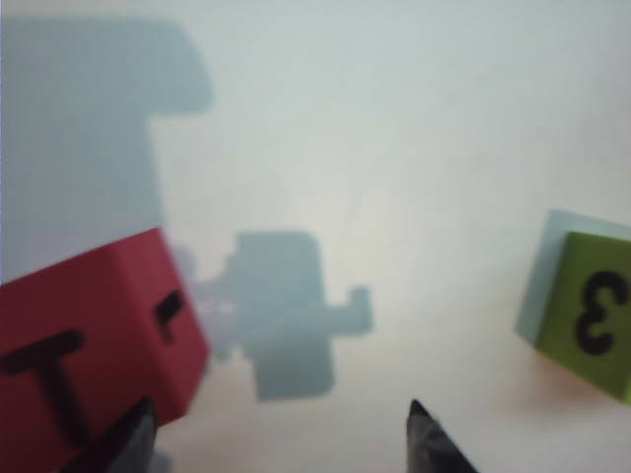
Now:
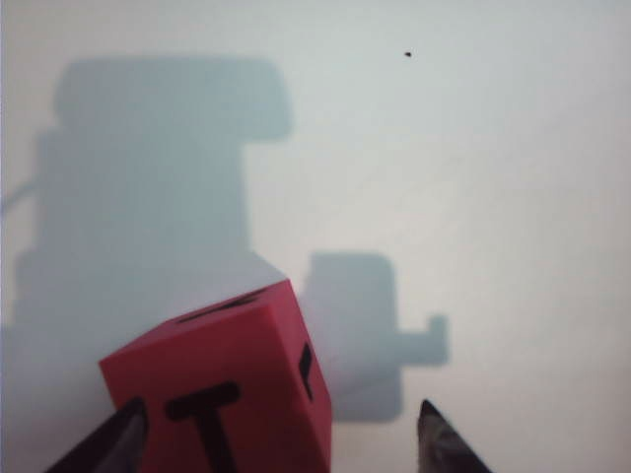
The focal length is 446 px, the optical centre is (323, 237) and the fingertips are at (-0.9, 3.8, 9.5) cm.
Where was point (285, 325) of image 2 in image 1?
[140, 271]
